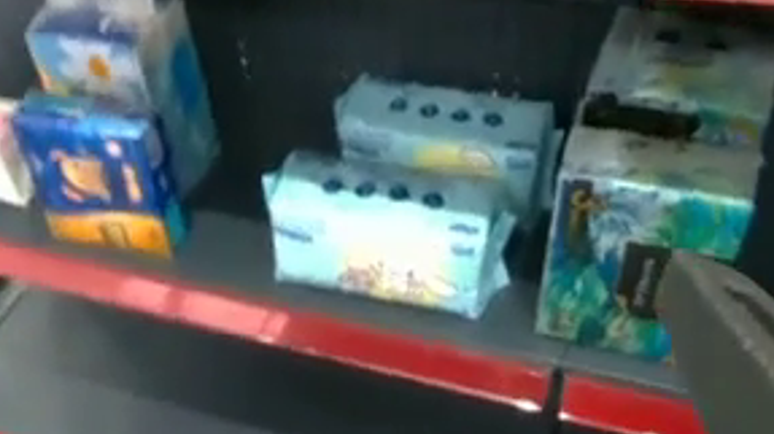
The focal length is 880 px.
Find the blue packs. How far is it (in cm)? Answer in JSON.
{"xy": [400, 222], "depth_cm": 75.6}
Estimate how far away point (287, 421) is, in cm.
118.6
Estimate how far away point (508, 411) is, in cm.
115.1
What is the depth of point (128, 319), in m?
1.339
